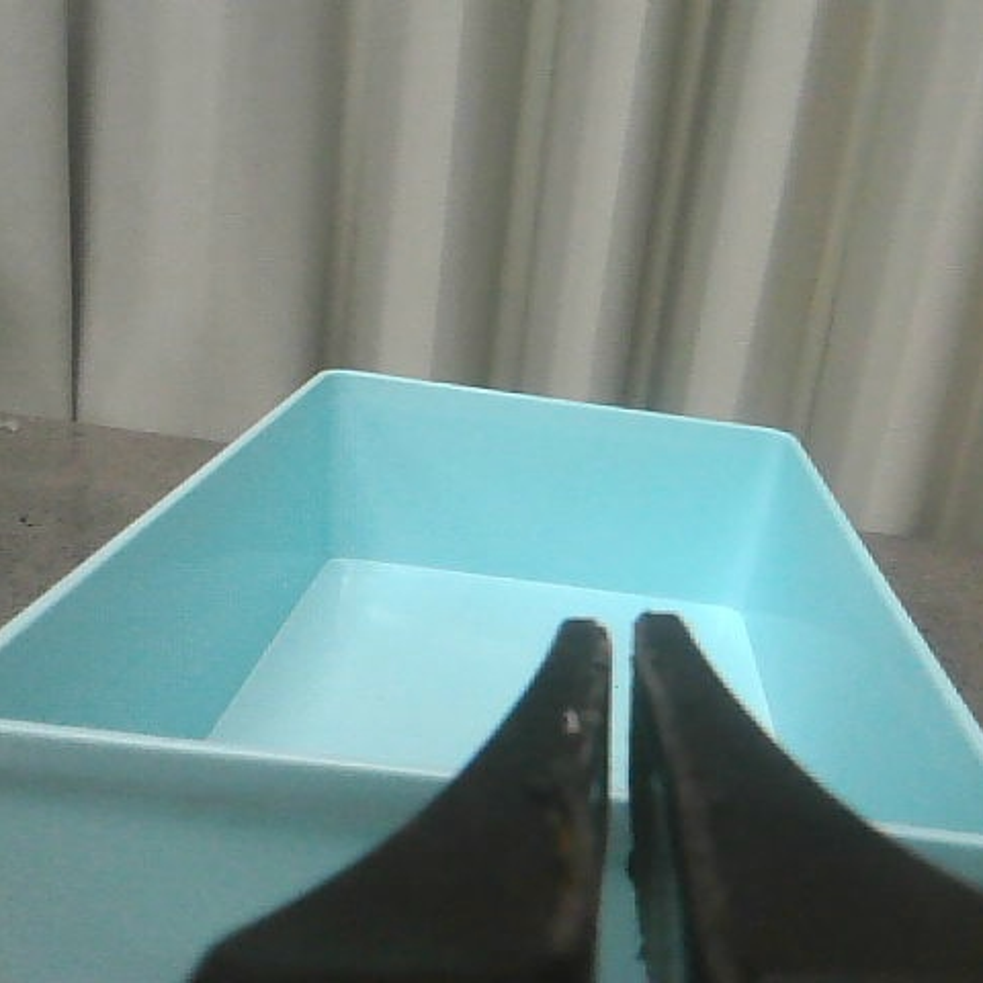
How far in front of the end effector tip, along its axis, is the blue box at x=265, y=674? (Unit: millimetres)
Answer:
251
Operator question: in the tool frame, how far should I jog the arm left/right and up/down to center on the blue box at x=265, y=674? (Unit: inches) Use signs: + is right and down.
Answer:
[-5.4, 6.0]
